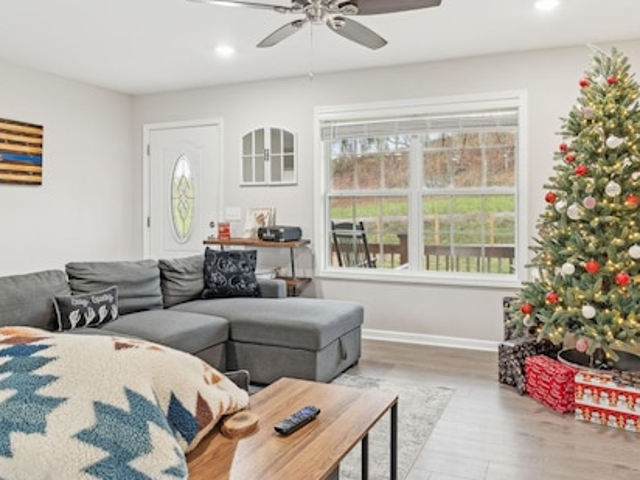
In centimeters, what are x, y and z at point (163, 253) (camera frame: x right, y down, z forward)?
(-181, 16, 605)

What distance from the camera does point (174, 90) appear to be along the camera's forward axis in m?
5.83

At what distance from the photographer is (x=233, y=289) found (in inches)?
168

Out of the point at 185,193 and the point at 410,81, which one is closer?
the point at 410,81

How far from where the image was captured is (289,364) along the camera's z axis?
3.51 meters

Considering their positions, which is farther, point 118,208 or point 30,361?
point 118,208

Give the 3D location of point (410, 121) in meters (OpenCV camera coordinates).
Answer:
(0.85, -1.10, 4.66)

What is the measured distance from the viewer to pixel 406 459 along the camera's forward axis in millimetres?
2548

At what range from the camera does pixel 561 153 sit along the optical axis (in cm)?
329

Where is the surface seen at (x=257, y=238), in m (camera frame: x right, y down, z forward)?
(-0.62, -0.02, 5.16)

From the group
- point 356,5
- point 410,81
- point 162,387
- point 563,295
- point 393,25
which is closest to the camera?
point 162,387

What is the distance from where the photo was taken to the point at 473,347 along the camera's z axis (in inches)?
175

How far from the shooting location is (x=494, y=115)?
4.32 metres

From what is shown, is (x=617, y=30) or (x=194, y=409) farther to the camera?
(x=617, y=30)

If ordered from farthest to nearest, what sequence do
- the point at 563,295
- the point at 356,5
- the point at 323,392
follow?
the point at 563,295, the point at 356,5, the point at 323,392

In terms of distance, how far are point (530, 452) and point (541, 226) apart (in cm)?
150

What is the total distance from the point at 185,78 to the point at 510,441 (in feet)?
14.7

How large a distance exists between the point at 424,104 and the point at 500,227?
131 cm

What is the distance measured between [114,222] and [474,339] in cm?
413

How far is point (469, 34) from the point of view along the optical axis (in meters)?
3.83

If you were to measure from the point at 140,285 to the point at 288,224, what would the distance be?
1.80 metres

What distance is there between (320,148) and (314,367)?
94.9 inches

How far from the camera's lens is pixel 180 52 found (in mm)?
4432
